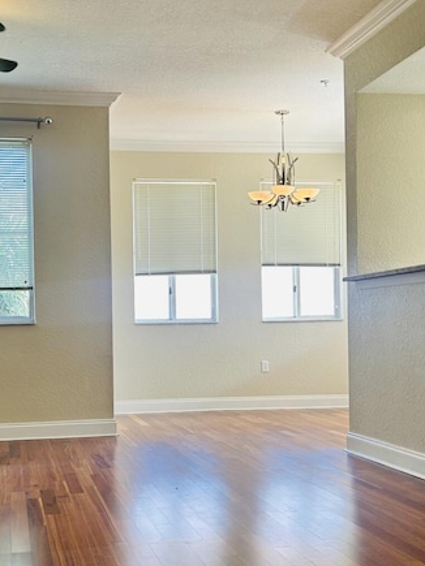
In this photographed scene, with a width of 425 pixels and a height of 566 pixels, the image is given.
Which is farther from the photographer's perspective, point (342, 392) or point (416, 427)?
point (342, 392)

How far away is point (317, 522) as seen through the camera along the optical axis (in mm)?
3217

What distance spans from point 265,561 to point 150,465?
6.67 feet

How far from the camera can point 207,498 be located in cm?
367

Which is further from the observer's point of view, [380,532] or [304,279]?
[304,279]

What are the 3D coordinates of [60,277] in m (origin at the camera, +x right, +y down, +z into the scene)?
(-1.31, -0.04, 5.90)

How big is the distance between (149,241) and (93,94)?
2080 millimetres

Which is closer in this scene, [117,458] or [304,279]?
[117,458]

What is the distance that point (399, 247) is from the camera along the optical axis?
4.89 metres

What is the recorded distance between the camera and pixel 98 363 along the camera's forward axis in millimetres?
5932

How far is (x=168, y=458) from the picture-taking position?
4839 millimetres

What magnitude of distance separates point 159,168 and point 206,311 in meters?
1.67

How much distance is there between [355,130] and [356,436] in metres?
2.11

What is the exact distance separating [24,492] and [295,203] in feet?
14.2

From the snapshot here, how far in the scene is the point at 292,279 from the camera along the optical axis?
8.13 metres

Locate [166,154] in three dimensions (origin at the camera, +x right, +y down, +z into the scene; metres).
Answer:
(-0.52, -1.43, 7.76)

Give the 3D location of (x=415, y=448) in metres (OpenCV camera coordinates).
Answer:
(1.21, 1.00, 4.31)

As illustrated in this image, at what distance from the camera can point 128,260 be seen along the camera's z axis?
24.9 feet

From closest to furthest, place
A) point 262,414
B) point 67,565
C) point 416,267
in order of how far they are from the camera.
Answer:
point 67,565 < point 416,267 < point 262,414

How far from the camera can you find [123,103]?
251 inches

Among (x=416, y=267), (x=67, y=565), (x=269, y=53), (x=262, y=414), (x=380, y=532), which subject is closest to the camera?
(x=67, y=565)

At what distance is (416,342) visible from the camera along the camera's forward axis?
4315 mm

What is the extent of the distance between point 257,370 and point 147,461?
128 inches
